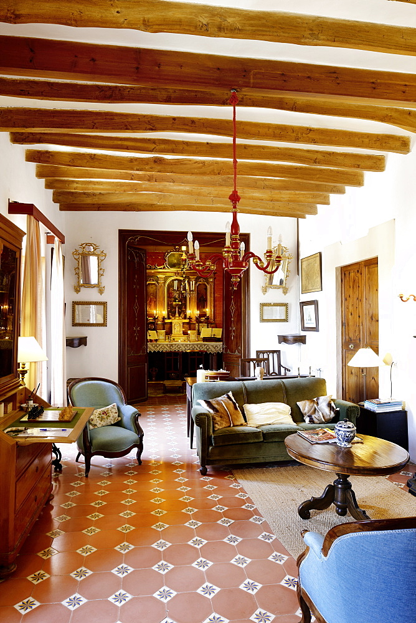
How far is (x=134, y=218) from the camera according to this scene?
837cm

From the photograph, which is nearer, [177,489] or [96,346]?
[177,489]

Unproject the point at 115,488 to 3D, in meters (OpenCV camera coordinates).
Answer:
(-0.94, 1.79, 4.33)

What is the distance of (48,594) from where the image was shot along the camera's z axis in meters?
2.64

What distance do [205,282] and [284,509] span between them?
8780mm

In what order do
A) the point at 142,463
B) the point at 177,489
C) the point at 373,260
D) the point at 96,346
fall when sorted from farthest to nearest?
the point at 96,346 > the point at 373,260 > the point at 142,463 > the point at 177,489

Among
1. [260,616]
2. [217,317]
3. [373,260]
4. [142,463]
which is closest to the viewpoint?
[260,616]

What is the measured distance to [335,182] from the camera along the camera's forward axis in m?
6.14

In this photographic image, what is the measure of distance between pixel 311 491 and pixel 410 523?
2.83 meters

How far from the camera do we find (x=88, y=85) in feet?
12.3

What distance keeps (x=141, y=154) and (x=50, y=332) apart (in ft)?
9.68

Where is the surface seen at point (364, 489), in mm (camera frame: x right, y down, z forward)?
(1530, 1750, 4195)

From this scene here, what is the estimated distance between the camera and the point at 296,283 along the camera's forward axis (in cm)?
891

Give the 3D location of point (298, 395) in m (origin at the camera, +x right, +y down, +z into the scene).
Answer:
(1.15, 1.07, 5.43)

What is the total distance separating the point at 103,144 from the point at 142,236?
3400mm

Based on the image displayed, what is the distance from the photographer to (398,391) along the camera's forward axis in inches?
208

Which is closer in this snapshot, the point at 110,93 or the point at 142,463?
the point at 110,93

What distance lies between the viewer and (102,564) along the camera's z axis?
296 centimetres

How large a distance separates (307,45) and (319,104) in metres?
1.05

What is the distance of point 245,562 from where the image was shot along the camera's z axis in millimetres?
2965

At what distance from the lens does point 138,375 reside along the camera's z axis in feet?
28.6

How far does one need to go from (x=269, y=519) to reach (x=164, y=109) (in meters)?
4.07
